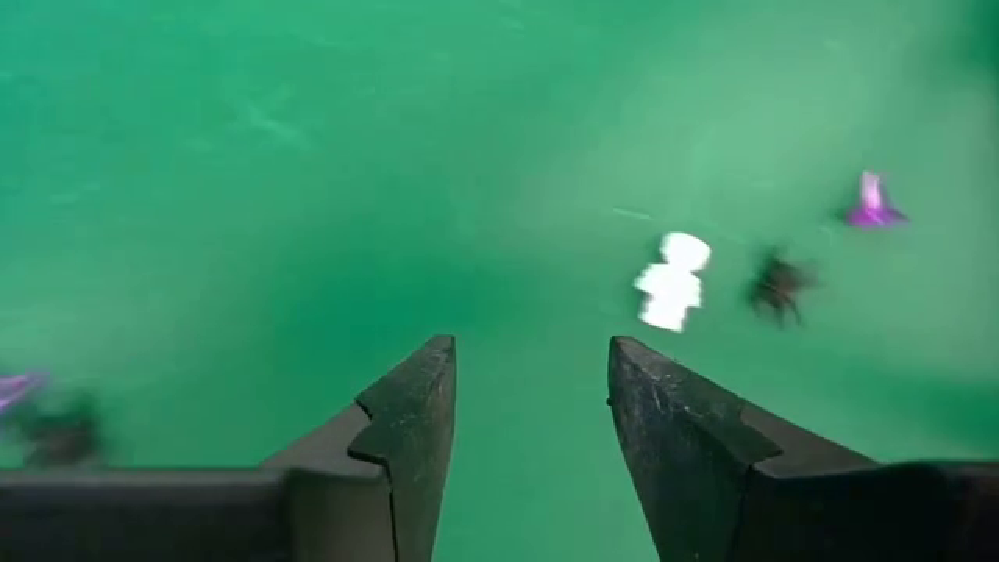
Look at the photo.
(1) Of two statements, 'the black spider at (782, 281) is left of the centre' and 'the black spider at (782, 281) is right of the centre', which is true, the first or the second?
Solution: the second
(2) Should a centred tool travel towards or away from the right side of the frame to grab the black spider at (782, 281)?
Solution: towards
